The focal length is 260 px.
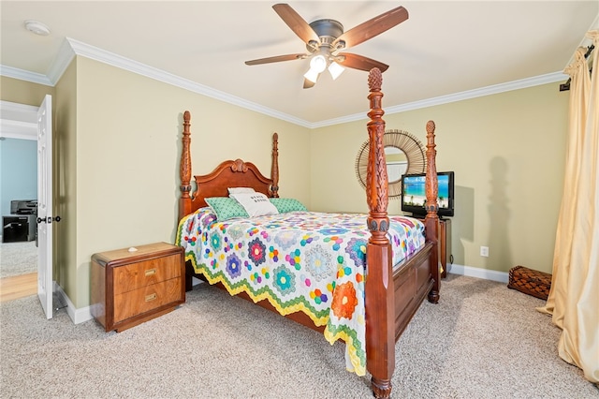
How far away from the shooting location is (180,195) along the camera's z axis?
3.08 m

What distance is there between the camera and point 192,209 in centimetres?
312

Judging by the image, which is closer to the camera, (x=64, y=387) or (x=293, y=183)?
(x=64, y=387)

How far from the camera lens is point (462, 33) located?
6.99 feet

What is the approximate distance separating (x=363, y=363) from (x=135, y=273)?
77.2 inches

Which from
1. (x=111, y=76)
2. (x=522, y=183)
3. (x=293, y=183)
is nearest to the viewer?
(x=111, y=76)

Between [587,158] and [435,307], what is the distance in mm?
1684

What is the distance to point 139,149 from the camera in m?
2.72

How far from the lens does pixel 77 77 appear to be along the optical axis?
2316 mm

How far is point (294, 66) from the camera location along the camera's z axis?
2699mm

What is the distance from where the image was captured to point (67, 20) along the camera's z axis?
1.99 metres

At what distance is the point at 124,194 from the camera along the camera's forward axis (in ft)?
8.55

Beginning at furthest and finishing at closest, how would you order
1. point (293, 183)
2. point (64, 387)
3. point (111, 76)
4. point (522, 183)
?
point (293, 183) → point (522, 183) → point (111, 76) → point (64, 387)

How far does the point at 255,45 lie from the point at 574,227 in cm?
302

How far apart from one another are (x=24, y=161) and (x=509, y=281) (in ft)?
34.4

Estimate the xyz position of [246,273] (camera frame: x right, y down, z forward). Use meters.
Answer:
(-0.47, 0.65, 2.30)

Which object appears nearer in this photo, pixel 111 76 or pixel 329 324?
pixel 329 324

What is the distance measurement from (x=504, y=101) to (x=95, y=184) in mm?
4631

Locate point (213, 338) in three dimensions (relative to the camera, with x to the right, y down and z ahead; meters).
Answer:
(-0.68, 1.10, 2.07)

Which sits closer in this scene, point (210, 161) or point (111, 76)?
point (111, 76)

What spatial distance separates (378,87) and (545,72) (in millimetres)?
2751

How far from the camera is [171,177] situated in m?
3.01

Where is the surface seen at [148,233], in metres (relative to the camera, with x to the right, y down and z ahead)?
(-1.62, 0.37, 2.80)
